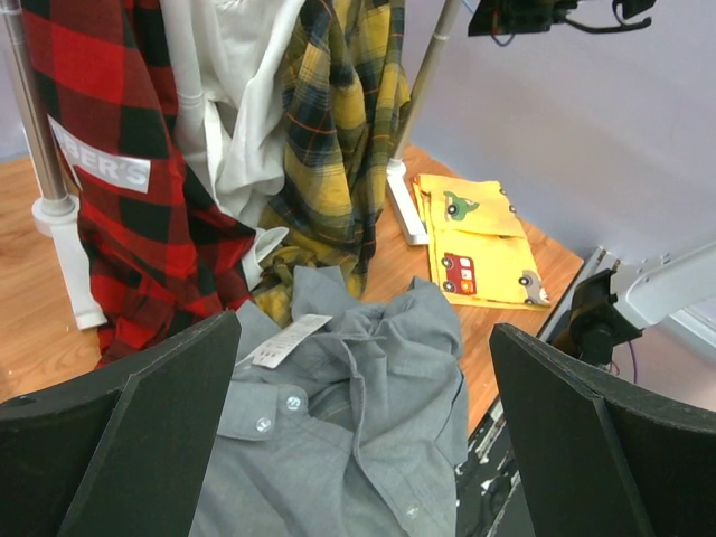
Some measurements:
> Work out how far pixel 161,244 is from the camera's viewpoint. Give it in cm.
That's 36.0 cm.
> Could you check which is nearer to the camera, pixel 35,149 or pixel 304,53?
Pixel 304,53, by the look of it.
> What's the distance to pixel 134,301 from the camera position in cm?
It's about 49.3 cm away.
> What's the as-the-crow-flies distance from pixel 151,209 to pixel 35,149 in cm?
25.8 cm or so.
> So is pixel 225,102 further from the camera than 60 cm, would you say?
no
